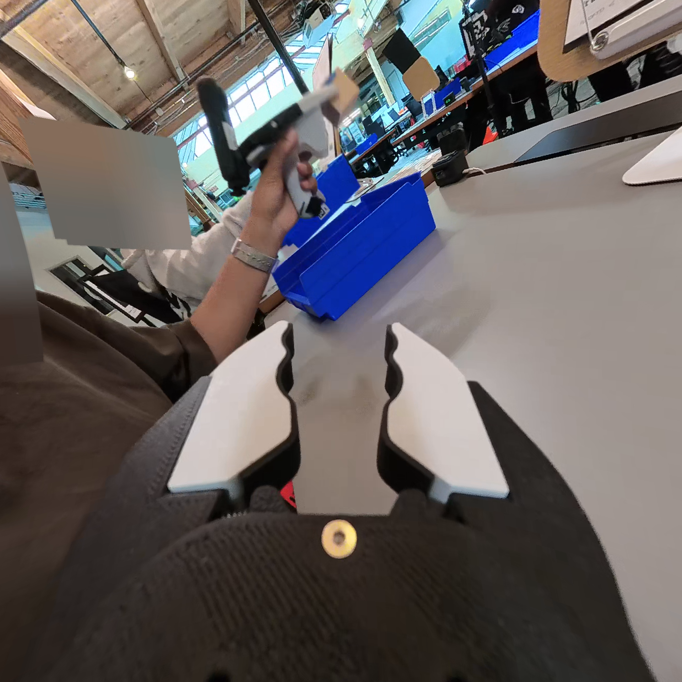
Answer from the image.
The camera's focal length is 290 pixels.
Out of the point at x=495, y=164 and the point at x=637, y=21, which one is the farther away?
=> point at x=495, y=164
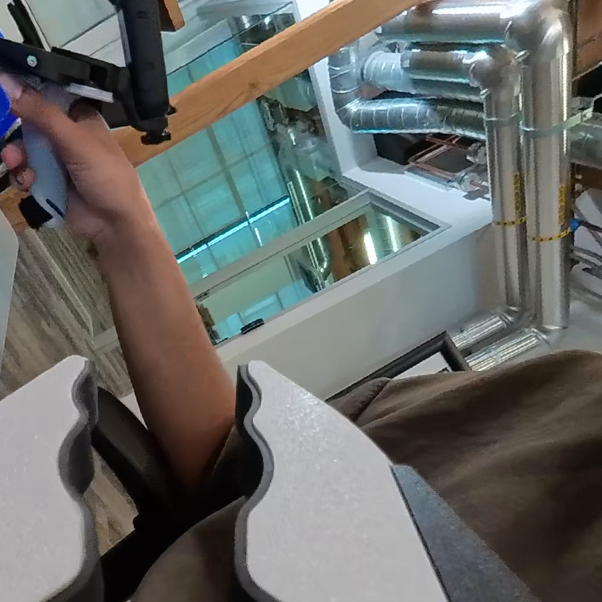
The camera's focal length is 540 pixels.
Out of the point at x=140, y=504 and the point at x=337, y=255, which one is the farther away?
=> point at x=337, y=255
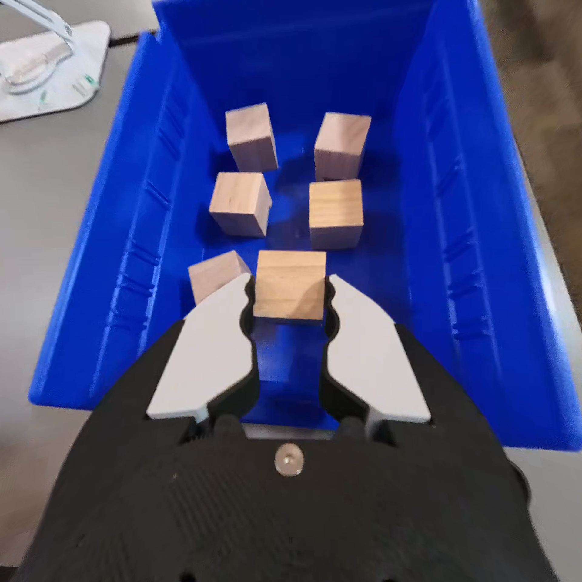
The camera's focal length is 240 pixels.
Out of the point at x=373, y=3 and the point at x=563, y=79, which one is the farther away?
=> point at x=563, y=79
